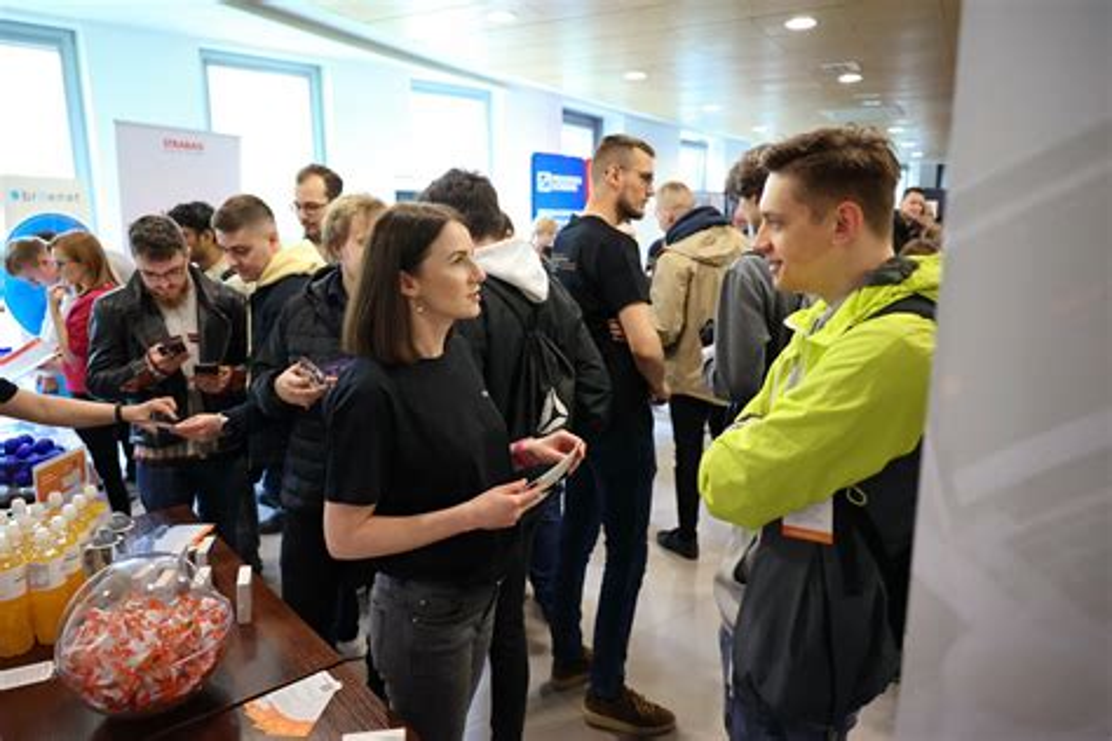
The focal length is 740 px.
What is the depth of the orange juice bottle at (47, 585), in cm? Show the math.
Endpoints: (41, 526), (53, 643)
True size: about 20.6 cm
Size in pixels = sqrt((53 - 41)^2 + (643 - 526)^2) = 118 px
Depth = focal length * true size / size in pixels = 740 * 20.6 / 118 = 129.2 cm
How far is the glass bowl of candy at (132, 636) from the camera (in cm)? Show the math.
Endpoints: (59, 635), (228, 635)
True size: about 25.1 cm
Size in pixels = 228 - 59 = 169 px
Depth = focal length * true size / size in pixels = 740 * 25.1 / 169 = 109.9 cm
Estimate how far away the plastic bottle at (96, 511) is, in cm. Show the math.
Endpoints: (90, 485), (91, 531)
True size: about 9.7 cm
Size in pixels = sqrt((91 - 90)^2 + (531 - 485)^2) = 46 px
Depth = focal length * true size / size in pixels = 740 * 9.7 / 46 = 156.0 cm
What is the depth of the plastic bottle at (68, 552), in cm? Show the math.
Endpoints: (54, 516), (72, 596)
True size: about 15.0 cm
Size in pixels = sqrt((72 - 54)^2 + (596 - 516)^2) = 82 px
Depth = focal length * true size / size in pixels = 740 * 15.0 / 82 = 135.4 cm
